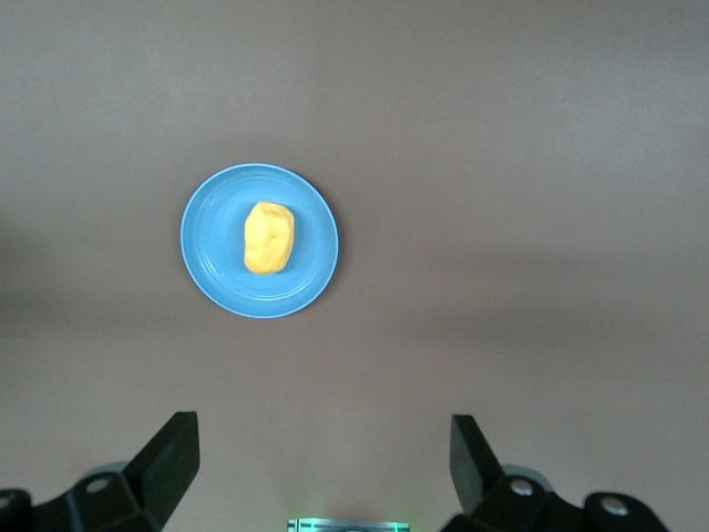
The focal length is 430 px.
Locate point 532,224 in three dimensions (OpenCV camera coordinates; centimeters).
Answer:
(22.9, -5.7, 55.9)

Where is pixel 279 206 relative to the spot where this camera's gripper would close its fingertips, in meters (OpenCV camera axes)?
(-0.083, -0.134, 0.357)

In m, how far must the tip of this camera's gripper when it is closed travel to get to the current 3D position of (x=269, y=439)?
0.528

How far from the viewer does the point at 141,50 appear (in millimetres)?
508

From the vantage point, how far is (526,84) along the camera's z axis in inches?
20.33

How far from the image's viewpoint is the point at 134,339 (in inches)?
23.63

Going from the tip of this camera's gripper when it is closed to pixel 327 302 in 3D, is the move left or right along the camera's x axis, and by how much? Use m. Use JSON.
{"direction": "left", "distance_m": 0.030}

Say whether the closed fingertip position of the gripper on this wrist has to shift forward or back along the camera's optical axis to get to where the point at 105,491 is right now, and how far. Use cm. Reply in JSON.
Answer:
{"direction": "back", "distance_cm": 6.0}

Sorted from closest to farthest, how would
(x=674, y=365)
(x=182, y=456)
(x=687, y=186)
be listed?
(x=182, y=456) → (x=687, y=186) → (x=674, y=365)

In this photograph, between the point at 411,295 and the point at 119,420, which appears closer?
the point at 411,295

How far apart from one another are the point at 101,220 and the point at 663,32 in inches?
28.80

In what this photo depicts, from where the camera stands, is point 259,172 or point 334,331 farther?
point 334,331

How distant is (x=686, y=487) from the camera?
65.7cm

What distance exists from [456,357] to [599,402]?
226mm

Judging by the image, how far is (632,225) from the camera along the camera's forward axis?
0.558 meters

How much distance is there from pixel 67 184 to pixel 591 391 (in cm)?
77.2

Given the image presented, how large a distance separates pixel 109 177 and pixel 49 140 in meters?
0.083

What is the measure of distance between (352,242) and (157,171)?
0.868 feet

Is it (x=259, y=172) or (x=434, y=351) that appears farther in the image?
(x=434, y=351)

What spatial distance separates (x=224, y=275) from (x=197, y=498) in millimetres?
372

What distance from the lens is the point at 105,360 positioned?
23.94 inches

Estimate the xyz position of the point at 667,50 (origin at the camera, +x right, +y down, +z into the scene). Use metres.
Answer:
(0.370, -0.259, 0.507)

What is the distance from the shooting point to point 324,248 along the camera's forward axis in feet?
1.823

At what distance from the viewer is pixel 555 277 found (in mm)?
576

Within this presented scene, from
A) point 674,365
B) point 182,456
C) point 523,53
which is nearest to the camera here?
point 182,456

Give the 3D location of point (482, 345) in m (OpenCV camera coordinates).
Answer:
(0.175, 0.109, 0.600)

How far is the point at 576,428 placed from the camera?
632mm
